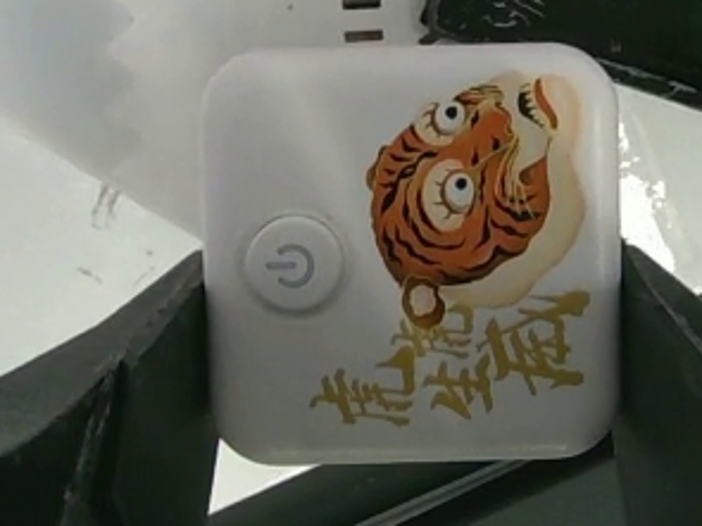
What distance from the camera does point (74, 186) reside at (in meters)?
0.243

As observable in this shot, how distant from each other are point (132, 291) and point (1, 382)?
15.7cm

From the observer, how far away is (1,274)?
0.251 metres

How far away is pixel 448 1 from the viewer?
173 millimetres

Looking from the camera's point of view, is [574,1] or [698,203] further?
[698,203]

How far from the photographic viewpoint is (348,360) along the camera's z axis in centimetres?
13.0

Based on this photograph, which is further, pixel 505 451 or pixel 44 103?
pixel 44 103

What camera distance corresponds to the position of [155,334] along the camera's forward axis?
11.2cm

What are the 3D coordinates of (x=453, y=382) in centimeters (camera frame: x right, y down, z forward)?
(1.4, 1.6, 13.0)

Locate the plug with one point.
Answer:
[408,253]

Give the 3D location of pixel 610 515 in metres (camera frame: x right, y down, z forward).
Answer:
(0.079, 0.076, 0.287)

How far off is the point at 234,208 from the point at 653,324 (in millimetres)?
58

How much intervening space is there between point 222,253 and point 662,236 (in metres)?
0.166

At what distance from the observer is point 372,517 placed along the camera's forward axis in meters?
0.287

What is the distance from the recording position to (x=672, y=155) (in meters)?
0.250

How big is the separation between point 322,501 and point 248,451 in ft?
0.511

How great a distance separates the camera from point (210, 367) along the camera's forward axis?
0.134 meters

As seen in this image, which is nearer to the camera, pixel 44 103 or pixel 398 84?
pixel 398 84
